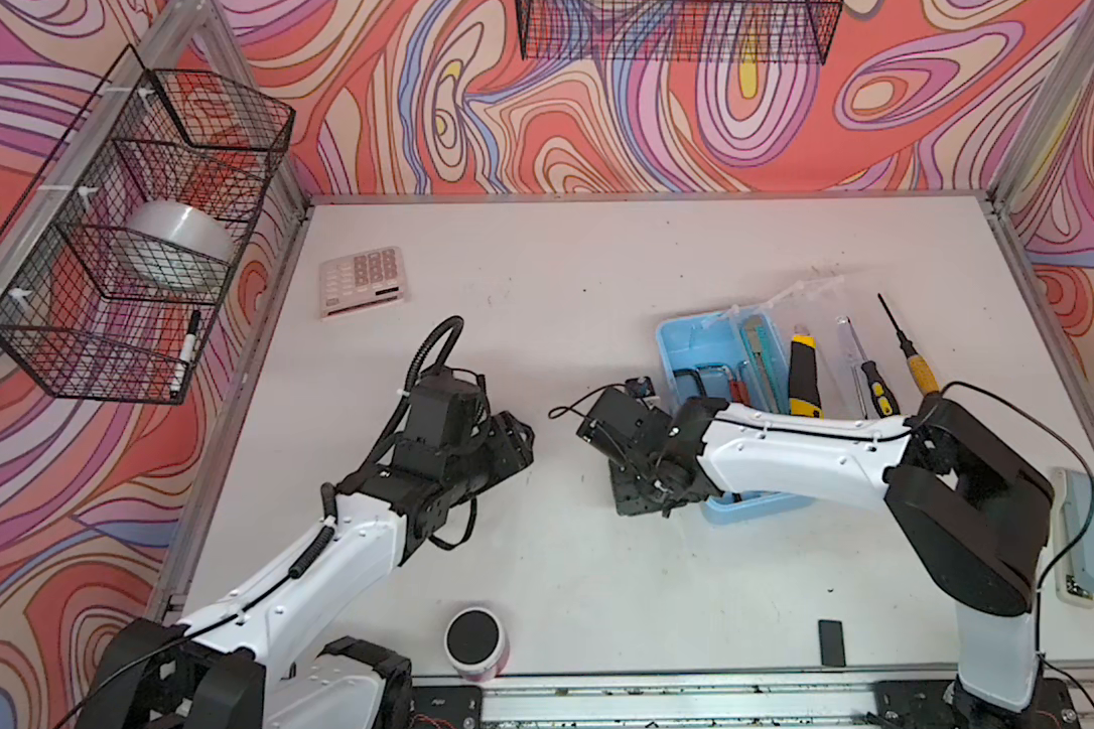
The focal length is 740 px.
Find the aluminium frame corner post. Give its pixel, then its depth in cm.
(1076, 85), 108.9 cm
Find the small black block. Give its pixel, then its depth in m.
(832, 645), 0.795 m
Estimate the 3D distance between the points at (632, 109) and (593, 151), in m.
0.102
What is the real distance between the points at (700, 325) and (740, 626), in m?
0.369
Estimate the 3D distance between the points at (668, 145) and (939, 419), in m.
0.775
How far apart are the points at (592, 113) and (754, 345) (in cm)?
46.1
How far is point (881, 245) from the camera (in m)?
1.179
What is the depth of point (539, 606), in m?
0.846
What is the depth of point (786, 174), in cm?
125.8
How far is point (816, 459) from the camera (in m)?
0.552
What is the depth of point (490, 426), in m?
0.790
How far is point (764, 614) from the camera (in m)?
0.825
